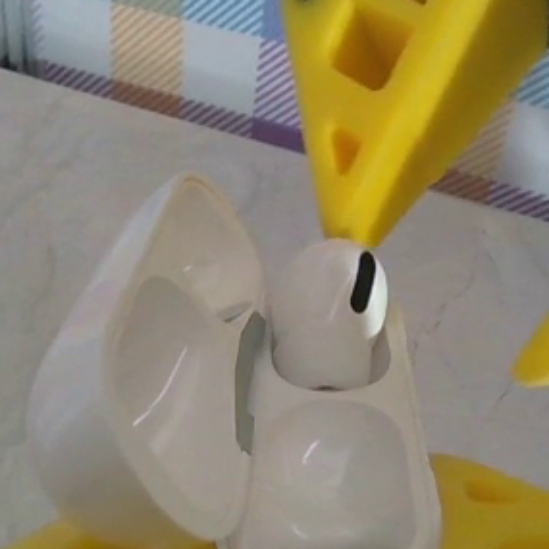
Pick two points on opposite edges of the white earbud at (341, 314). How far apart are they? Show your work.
True span: about 1.5 cm
Edges: (270, 314), (384, 314)
Span in the image = 384 - 270 = 114 px
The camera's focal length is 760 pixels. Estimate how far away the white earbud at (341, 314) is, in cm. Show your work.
Distance from the camera = focal length * true span / span in the image = 760 * 1.5 / 114 = 10.0 cm
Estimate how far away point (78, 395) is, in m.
0.060
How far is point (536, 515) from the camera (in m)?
0.071
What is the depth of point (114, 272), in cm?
7.6
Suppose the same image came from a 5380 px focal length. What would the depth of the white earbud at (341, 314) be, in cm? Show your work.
Distance from the camera = focal length * true span / span in the image = 5380 * 1.5 / 114 = 70.8 cm
